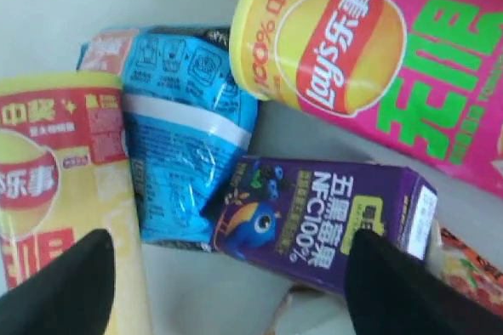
If the robot shifts sideways to the camera's left, does it go toward or away from the dark purple carton at column 328, row 217?
Answer:
away from
If you stood in front of the camera looking at it, would the dark purple carton at column 328, row 217 be on your left?
Answer:
yes
